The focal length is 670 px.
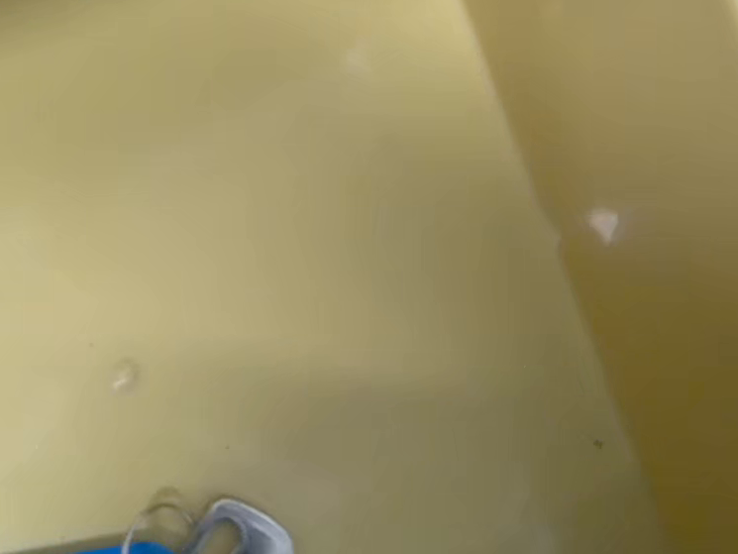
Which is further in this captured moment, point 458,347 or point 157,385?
point 458,347

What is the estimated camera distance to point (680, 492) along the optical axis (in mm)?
150

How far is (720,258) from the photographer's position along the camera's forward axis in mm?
125

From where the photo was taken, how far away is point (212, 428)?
12.5 centimetres

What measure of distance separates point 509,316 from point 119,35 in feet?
0.316

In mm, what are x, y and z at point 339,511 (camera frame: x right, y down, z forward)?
(-7, 44, 132)

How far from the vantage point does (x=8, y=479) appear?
11.1 cm

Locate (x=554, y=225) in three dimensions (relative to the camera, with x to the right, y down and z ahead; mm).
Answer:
(37, -10, 155)

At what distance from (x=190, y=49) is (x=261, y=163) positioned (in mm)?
26

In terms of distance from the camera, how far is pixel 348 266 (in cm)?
13.9

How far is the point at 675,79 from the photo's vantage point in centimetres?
12.0

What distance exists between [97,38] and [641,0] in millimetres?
94

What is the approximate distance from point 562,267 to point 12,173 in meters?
0.115

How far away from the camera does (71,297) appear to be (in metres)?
0.118

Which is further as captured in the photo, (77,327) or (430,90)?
(430,90)

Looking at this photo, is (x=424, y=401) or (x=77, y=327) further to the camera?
(x=424, y=401)

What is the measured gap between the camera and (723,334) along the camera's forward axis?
13.0cm

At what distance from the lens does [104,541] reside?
115 millimetres

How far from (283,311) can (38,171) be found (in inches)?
2.13

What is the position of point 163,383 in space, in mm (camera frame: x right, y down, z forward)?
(-40, 19, 123)

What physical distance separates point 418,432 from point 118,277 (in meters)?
0.067
